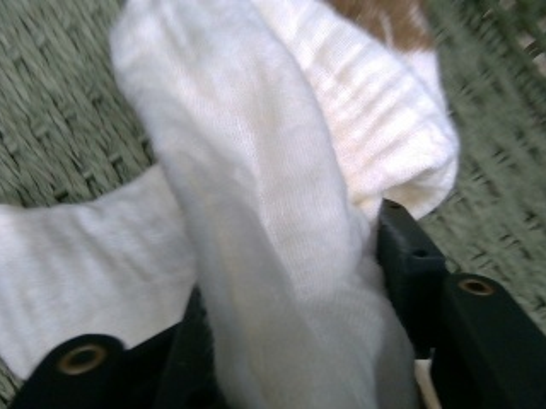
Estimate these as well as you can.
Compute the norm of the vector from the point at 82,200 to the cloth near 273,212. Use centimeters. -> 8.0
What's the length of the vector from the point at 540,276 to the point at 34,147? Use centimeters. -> 18.4
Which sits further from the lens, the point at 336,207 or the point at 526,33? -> point at 526,33
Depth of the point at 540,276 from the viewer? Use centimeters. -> 12.9
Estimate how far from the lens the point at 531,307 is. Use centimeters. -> 12.8
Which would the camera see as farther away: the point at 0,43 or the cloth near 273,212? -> point at 0,43
